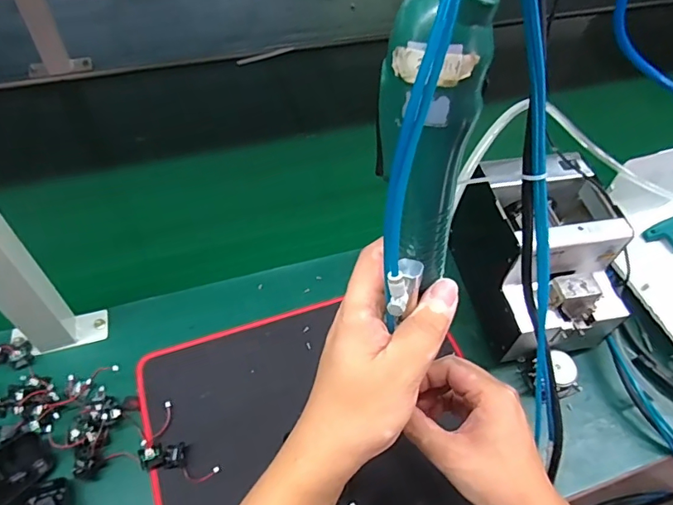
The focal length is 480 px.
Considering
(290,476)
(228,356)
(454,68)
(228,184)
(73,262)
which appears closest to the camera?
(454,68)

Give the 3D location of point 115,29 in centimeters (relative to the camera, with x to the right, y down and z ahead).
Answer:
(-40.2, -40.5, 89.1)

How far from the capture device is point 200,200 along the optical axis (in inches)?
30.08

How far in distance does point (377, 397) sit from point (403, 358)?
0.088ft

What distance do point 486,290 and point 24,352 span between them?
0.508 metres

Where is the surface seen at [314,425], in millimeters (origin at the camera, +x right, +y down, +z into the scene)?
(-12, 100, 276)

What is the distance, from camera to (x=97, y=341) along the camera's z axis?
53.4 cm

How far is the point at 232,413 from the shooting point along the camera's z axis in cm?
49.0

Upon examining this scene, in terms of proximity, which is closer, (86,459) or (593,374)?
(86,459)

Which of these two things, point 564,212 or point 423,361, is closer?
point 423,361

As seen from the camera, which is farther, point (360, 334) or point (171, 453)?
point (171, 453)

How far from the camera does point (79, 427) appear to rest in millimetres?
466

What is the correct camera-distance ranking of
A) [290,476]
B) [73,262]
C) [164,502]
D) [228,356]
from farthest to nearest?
[73,262] > [228,356] > [164,502] > [290,476]

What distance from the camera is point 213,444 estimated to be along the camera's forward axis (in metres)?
0.469

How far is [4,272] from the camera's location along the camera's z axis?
16.59 inches

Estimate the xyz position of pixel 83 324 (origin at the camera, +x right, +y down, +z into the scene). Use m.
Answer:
(-0.285, 0.082, 0.542)

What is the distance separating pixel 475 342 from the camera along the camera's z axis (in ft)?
1.815

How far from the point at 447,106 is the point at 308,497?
219 millimetres

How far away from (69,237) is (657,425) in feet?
2.393

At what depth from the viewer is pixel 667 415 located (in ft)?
1.623

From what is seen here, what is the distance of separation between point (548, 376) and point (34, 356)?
1.680 feet

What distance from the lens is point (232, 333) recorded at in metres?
0.551

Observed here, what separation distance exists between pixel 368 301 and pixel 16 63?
0.852m
